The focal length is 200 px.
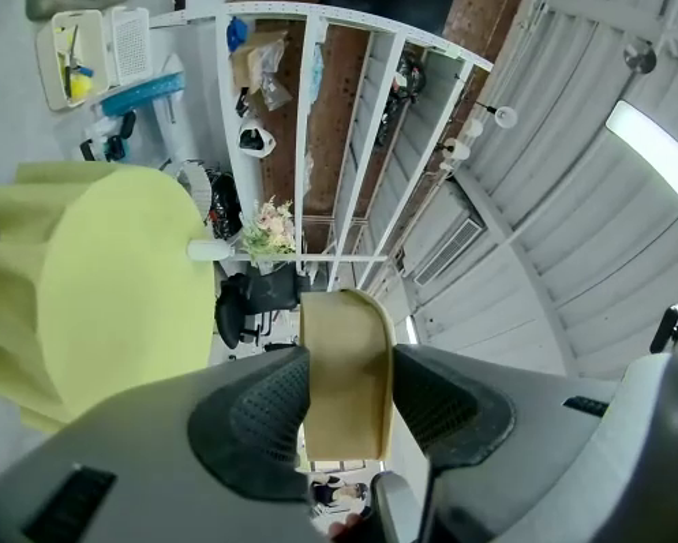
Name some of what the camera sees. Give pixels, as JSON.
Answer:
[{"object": "tan wall", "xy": [349, 370]}]

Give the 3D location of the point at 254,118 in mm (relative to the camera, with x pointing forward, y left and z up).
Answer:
(1242, 649, 1129)

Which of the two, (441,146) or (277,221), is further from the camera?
(441,146)

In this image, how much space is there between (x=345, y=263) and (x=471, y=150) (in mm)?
2759

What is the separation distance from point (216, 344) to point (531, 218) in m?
3.79

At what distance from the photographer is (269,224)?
1.700ft

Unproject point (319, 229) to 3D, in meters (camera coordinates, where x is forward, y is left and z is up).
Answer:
(2.963, 0.282, 0.607)

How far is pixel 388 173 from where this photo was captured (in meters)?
2.05

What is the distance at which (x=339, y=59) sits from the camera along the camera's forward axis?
3.839 ft

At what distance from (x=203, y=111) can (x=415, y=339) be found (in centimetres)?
361.5

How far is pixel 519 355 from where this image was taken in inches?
63.90

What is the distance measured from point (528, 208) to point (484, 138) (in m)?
1.05

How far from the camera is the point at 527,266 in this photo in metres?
1.43

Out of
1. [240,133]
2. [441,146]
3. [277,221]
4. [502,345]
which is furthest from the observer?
[502,345]

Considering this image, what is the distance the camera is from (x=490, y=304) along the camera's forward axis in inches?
79.70

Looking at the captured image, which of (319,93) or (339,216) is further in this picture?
(339,216)

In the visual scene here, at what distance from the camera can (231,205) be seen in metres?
1.81

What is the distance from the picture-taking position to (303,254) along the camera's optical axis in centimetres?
233.8
